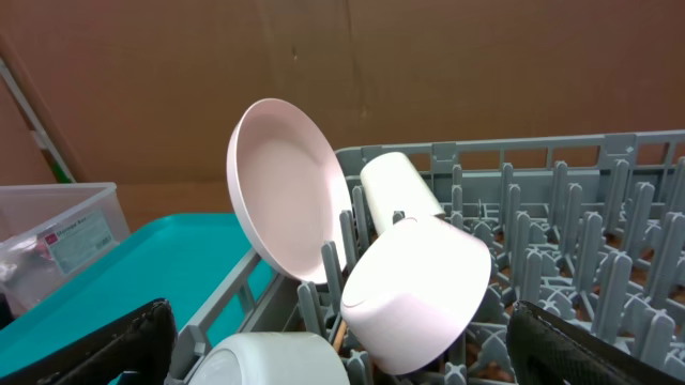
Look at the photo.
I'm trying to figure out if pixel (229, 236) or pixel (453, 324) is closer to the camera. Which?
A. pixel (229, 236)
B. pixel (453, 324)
B
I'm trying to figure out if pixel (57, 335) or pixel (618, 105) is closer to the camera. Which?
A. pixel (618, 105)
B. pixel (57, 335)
B
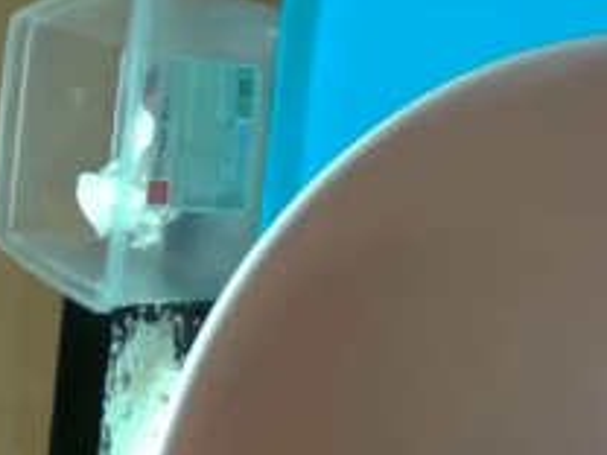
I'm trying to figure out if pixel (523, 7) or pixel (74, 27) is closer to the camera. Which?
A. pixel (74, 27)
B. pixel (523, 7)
B
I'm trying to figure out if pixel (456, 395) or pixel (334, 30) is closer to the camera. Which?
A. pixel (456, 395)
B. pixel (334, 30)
A
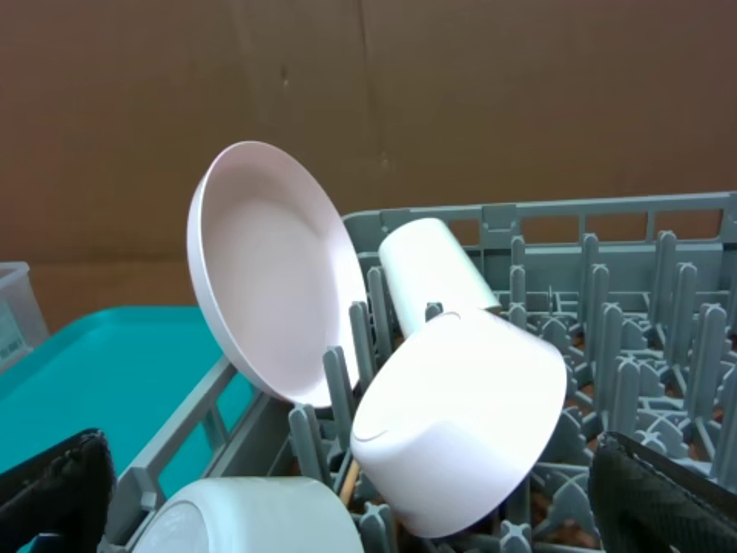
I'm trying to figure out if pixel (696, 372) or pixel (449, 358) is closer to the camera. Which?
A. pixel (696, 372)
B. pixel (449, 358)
B
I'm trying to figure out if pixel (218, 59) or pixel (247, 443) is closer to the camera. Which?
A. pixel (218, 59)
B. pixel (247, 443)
B
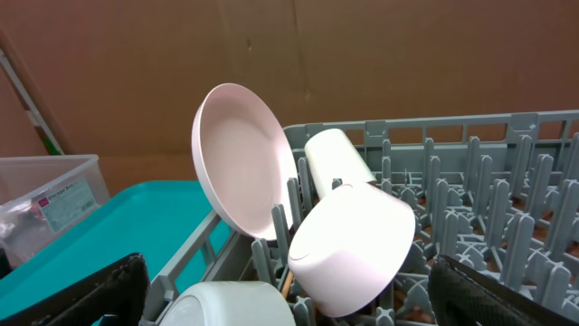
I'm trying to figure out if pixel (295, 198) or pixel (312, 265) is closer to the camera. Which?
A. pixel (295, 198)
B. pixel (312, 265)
B
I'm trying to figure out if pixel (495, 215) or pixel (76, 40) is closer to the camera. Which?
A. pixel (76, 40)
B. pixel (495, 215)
B
